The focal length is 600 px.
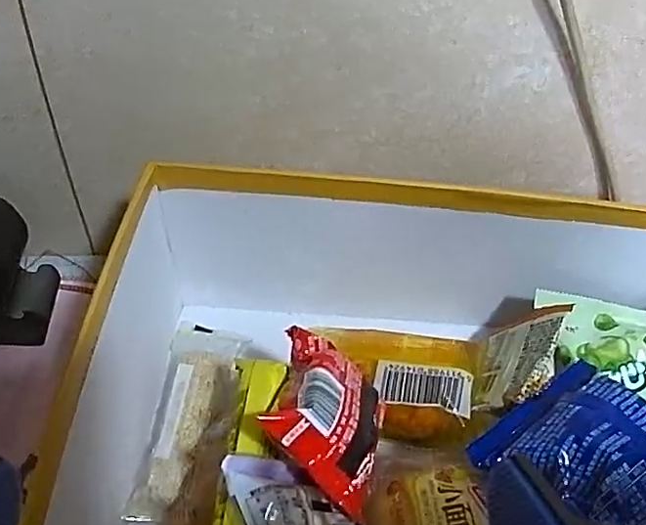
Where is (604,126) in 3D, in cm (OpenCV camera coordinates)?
(18.3, -8.8, 35.2)

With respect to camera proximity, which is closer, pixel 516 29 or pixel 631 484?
pixel 631 484

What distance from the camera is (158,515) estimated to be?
280 millimetres

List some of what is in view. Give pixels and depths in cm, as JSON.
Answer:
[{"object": "red snack packet", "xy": [324, 420], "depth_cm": 23.6}, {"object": "open yellow-rimmed box", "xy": [407, 200], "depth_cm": 30.0}, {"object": "blue snack packet", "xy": [613, 460], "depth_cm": 21.6}, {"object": "pale rice-bar packet", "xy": [193, 420], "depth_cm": 30.6}, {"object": "orange packet", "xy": [407, 391], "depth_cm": 29.9}]

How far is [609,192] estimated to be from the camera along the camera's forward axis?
38.9cm

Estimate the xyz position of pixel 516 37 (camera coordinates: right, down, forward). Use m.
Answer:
(0.110, -0.125, 0.308)

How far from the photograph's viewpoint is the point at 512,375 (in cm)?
29.8

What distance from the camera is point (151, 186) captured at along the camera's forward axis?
29.5cm

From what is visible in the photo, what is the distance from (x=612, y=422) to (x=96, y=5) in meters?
0.32

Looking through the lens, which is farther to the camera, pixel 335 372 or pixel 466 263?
pixel 466 263

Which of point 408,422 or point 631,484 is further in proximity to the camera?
point 408,422

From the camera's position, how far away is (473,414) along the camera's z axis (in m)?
0.29

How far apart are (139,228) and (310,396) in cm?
12.0

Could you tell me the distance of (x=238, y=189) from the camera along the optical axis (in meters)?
0.30

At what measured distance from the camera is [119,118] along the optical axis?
336 mm

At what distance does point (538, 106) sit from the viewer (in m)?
0.34

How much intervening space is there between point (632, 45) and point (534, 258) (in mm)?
143

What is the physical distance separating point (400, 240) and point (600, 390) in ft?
0.43
